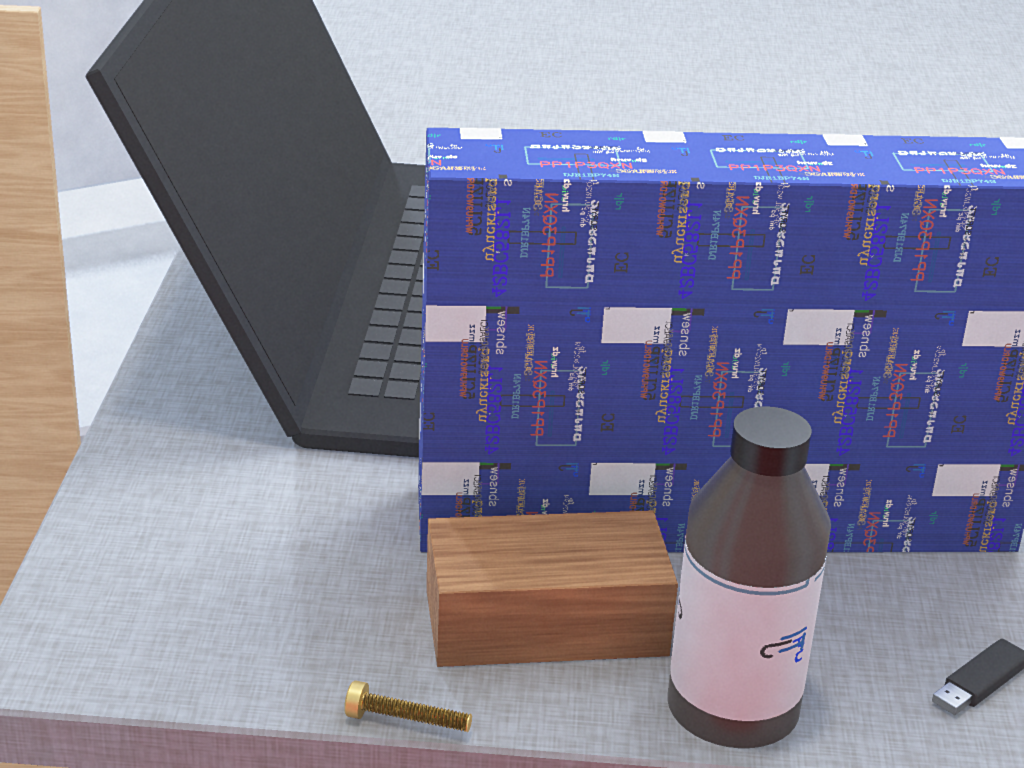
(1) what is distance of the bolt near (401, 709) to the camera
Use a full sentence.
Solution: From where the picture was taken, the bolt near (401, 709) is about 74.2 centimeters away.
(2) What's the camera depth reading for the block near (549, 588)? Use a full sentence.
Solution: The camera sees the block near (549, 588) at a depth of 76.6 centimeters.
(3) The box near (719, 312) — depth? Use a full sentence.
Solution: From the viewpoint of this photo, the box near (719, 312) is 79.4 centimeters away.
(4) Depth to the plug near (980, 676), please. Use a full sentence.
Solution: Relative to the camera, the plug near (980, 676) sits at a depth of 78.0 centimeters.
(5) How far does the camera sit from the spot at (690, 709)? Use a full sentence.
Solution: In camera coordinates, the spot at (690, 709) has a depth of 74.7 centimeters.
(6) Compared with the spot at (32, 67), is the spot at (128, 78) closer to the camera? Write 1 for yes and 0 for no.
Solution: 1
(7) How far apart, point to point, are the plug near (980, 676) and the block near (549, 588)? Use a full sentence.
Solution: Going straight from the plug near (980, 676) to the block near (549, 588) covers 19.1 centimeters.
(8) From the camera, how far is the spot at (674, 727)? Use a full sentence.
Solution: In this image, the depth of the spot at (674, 727) is roughly 75.5 centimeters.
